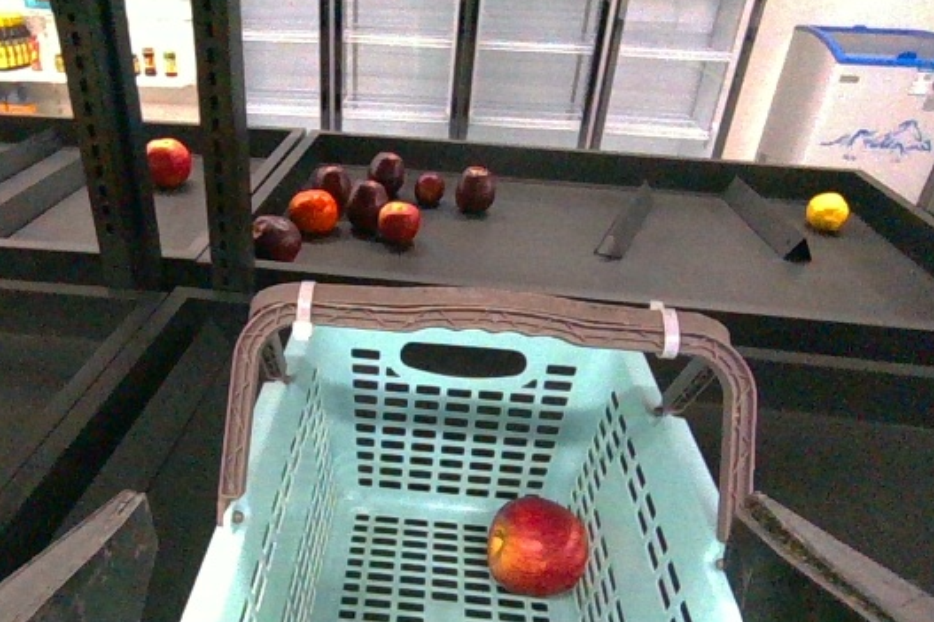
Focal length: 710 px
Query: i wonder if the apple is wider than 20 centimeters
Result: no
Query: Along the viewing direction, how far away is the basket? No need to be exact.
Result: 66 centimeters
